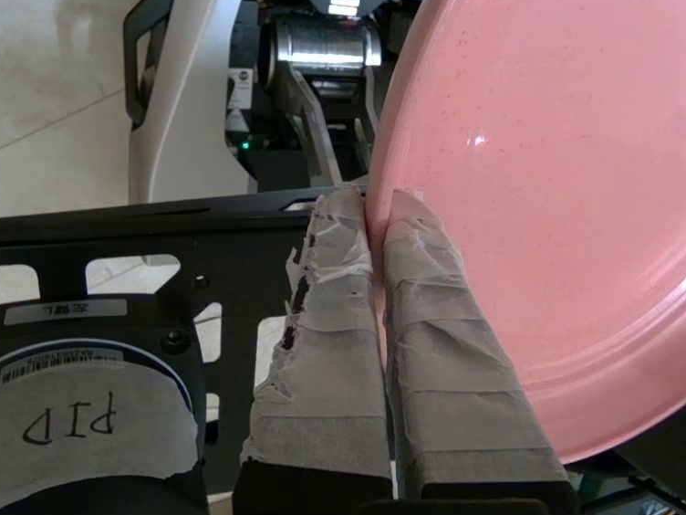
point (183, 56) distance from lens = 29.7 in
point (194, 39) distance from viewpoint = 29.4 in
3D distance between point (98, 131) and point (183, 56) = 13.2 in
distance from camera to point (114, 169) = 41.3 in
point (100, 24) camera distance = 36.1 in
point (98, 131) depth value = 39.6 in
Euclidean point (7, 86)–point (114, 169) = 8.5 in
